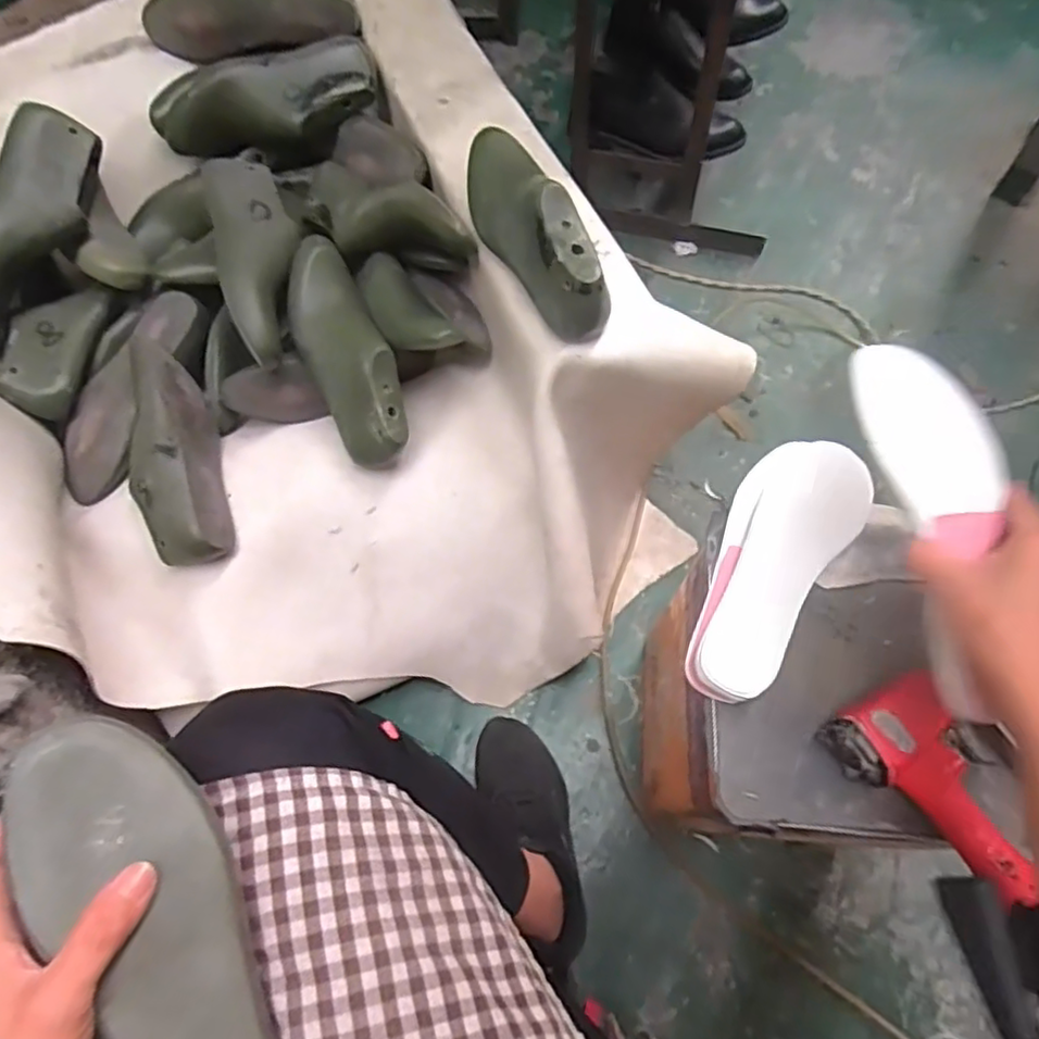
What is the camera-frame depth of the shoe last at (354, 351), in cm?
76.9
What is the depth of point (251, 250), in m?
0.73
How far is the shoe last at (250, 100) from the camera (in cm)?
86.0
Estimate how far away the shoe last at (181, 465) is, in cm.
74.0
